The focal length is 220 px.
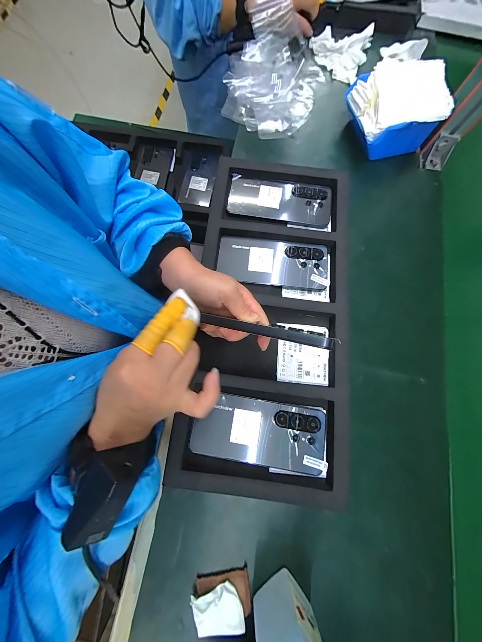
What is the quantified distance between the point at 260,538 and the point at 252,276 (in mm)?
347

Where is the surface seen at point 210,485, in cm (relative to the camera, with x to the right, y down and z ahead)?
(-3.6, 19.3, 25.7)

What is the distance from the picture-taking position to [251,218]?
35.3cm

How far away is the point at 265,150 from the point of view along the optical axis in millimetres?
419

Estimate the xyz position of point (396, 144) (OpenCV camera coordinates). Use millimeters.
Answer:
(273, -311, 385)

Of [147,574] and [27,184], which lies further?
[147,574]

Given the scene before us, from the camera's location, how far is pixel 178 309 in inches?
8.04

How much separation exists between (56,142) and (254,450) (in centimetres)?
36.7

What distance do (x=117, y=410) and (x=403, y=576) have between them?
394mm

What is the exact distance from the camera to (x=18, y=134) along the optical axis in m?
0.159

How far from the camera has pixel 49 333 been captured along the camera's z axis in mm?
177

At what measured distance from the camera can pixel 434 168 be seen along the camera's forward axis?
16.18 inches

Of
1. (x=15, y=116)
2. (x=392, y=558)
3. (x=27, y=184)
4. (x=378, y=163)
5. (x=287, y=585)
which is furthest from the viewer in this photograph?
(x=378, y=163)

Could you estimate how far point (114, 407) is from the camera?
7.37 inches

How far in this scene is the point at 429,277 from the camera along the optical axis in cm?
36.1

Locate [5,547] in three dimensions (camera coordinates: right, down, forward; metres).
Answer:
(-0.177, 0.171, 0.165)

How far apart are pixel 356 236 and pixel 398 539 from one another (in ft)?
1.393

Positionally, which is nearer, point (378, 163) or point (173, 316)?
point (173, 316)

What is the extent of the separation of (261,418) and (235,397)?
42 mm

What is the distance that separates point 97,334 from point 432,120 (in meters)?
0.568

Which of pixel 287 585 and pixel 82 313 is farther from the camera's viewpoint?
pixel 287 585

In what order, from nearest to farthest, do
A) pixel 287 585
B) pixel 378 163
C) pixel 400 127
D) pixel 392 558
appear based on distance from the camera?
1. pixel 287 585
2. pixel 392 558
3. pixel 400 127
4. pixel 378 163

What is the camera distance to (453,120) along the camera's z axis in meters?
0.366
